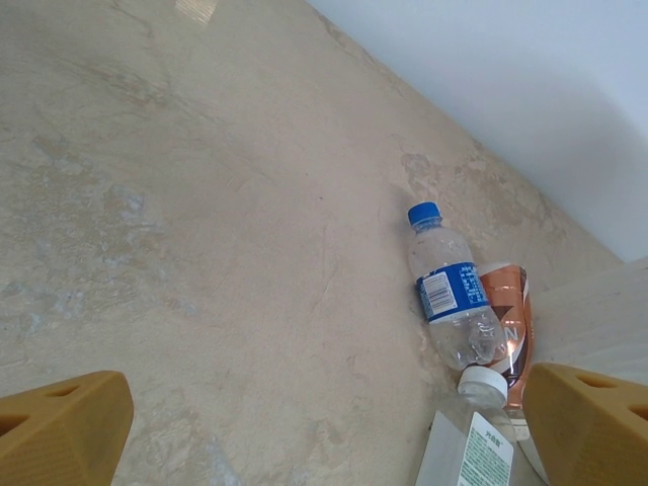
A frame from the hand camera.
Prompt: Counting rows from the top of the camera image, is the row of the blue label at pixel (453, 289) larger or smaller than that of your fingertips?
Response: smaller

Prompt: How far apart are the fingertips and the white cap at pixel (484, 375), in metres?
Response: 0.305 m

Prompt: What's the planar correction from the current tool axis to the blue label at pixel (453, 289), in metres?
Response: 0.114 m right, 0.118 m down

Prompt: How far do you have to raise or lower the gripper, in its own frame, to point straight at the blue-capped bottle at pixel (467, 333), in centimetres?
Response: 14.8 cm down

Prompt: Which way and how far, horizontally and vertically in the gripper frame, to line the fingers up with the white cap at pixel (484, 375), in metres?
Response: 0.144 m right, 0.188 m down

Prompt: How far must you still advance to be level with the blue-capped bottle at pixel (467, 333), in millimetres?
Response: 200 mm

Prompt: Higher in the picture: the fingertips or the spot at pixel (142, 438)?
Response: the fingertips

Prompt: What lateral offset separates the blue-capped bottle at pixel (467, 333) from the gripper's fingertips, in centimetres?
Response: 12.4 cm right

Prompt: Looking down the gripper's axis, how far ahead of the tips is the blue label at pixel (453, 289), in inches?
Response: 8.8 in

